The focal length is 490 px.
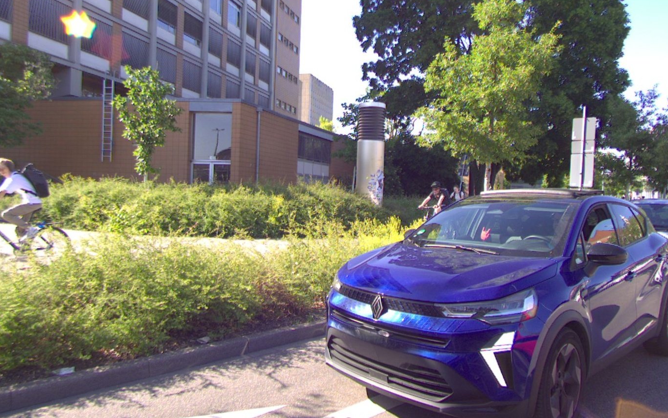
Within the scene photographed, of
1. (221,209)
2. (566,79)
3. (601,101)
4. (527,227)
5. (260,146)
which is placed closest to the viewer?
(527,227)

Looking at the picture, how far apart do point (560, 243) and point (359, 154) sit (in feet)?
43.7

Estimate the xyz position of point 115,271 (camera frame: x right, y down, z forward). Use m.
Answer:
(-2.25, 0.62, 4.89)

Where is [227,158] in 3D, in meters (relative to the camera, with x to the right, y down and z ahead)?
(-4.80, -2.17, 21.63)

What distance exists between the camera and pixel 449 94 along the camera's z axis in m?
9.74

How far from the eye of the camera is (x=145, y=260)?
498cm

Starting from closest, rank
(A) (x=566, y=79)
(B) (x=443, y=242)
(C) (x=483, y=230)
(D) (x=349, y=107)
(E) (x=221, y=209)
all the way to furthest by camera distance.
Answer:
(B) (x=443, y=242) → (C) (x=483, y=230) → (E) (x=221, y=209) → (D) (x=349, y=107) → (A) (x=566, y=79)

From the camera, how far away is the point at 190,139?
2179 cm

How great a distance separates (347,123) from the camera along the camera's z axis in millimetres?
20661

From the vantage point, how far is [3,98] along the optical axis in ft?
59.4

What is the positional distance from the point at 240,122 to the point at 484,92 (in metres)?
14.4

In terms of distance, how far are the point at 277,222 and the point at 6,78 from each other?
46.0 ft

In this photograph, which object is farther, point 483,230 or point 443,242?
point 483,230

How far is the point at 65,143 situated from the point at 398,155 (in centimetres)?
2513

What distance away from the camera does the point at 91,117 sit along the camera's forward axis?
73.8ft

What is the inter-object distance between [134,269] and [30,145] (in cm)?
2249

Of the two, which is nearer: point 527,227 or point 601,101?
point 527,227

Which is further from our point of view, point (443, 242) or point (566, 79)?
point (566, 79)

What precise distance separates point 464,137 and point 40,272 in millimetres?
7494

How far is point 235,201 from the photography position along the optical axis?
13531mm

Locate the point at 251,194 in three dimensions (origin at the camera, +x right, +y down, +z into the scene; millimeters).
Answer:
(-2487, -421, 14522)

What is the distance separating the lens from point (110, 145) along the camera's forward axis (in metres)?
22.2

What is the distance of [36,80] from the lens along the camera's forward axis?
60.5ft
